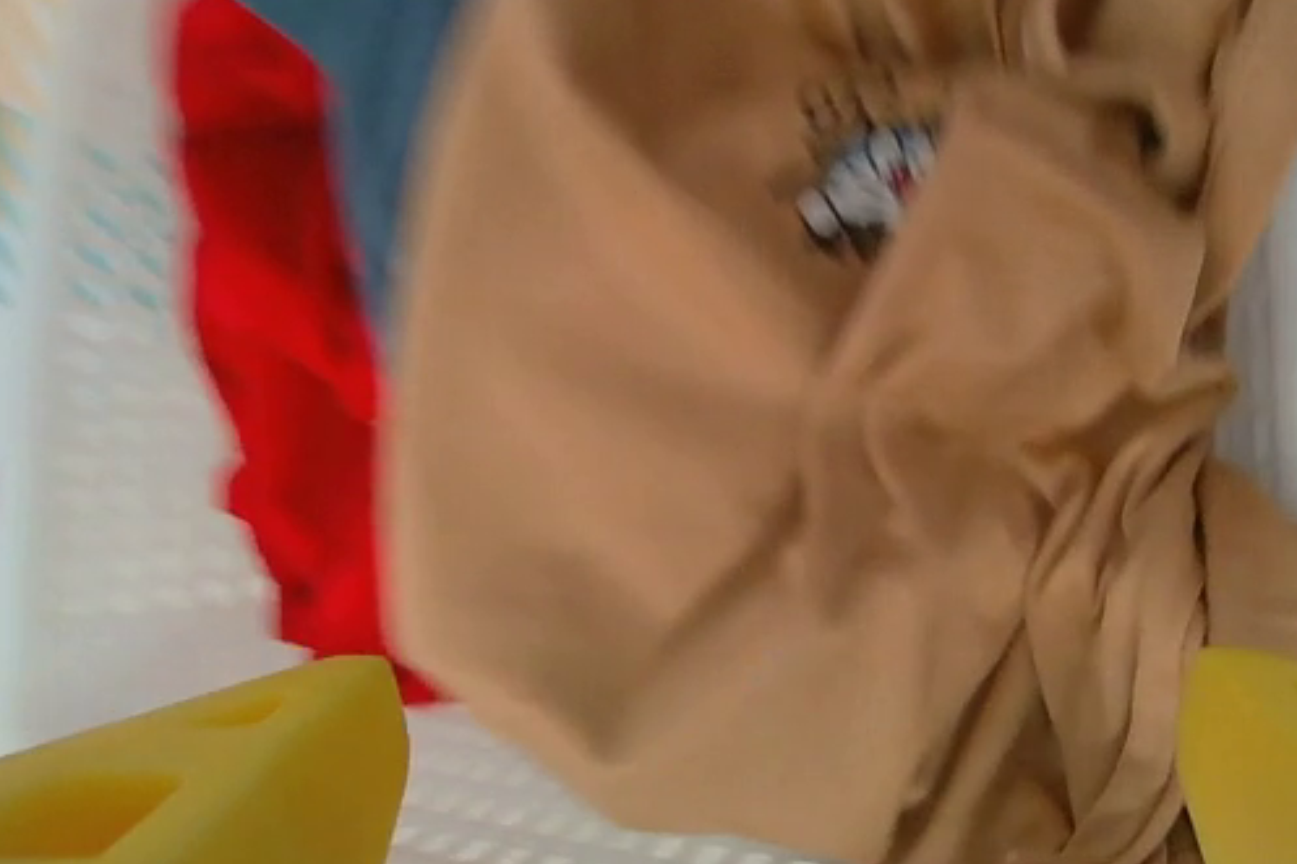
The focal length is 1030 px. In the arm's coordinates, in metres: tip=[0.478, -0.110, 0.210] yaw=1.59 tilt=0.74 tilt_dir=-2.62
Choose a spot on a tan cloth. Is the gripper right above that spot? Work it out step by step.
Tan cloth: at (839, 552)
Going straight down, the gripper lands at: (1006, 606)
Offset right in the picture ≈ -0.025 m
Offset up in the picture ≈ 0.010 m
Picture right, in the arm's axes = (cos(yaw), sin(yaw)) = (cos(1.59), sin(1.59)) = (-0.019, 1.000)
Picture up, in the arm's axes = (-sin(yaw), cos(yaw)) = (-1.000, -0.019)
Move = offset right × picture right + offset up × picture up = -0.025 × (-0.019, 1.000) + 0.010 × (-1.000, -0.019) = (-0.010, -0.025) m
Goal = tip + move = (0.478, -0.110) + (-0.010, -0.025) = (0.468, -0.135) m
Distance to move = √((-0.010)² + (-0.025)²) = 0.027 m
Lined up (within 0.02 m)? 0.027 ≥ 0.02, so no
